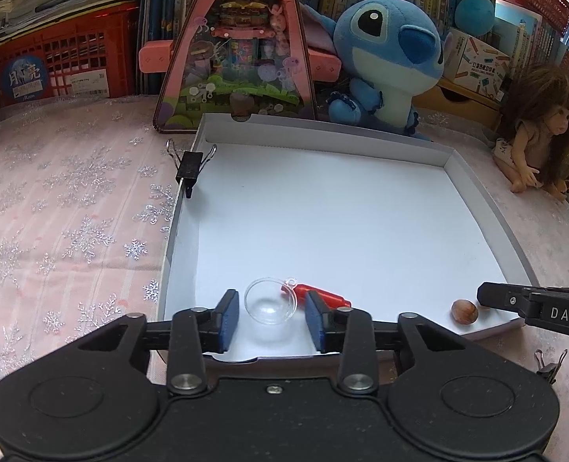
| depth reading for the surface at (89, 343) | 70mm |
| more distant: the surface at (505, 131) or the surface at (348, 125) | the surface at (505, 131) |
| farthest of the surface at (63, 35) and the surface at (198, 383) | the surface at (63, 35) |
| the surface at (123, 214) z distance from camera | 203mm |
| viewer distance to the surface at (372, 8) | 239mm |
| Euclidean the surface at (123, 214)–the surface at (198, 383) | 184mm |
